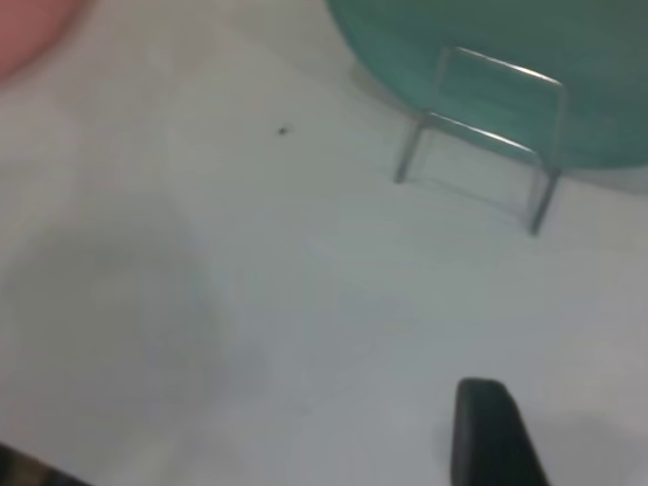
For my depth test, please say which of the rack and point (x=525, y=56) is the farther object. Answer: the rack
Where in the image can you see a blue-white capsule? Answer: no blue-white capsule visible
